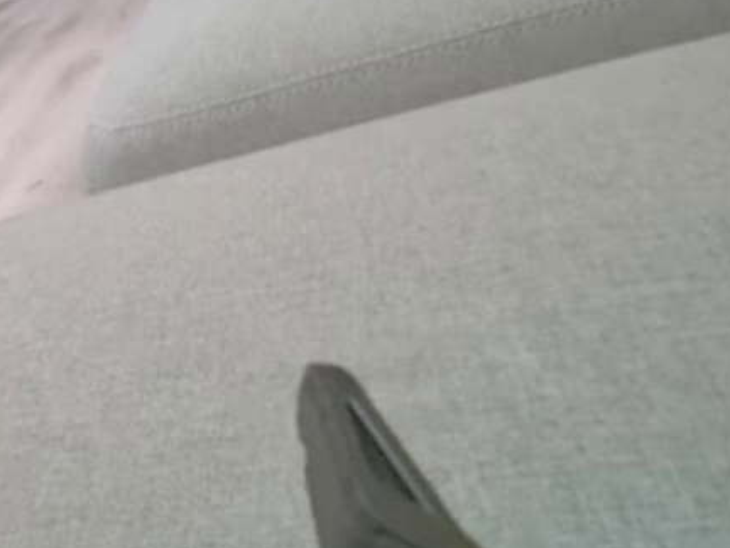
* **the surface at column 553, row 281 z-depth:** 21.3 centimeters
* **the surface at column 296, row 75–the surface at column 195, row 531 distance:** 40.6 centimeters
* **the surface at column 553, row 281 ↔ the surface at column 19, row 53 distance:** 239.0 centimeters
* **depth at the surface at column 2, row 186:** 143.1 centimeters
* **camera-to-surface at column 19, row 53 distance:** 227.8 centimeters
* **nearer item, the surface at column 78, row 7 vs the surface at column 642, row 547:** The surface at column 642, row 547
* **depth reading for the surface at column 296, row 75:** 53.1 centimeters
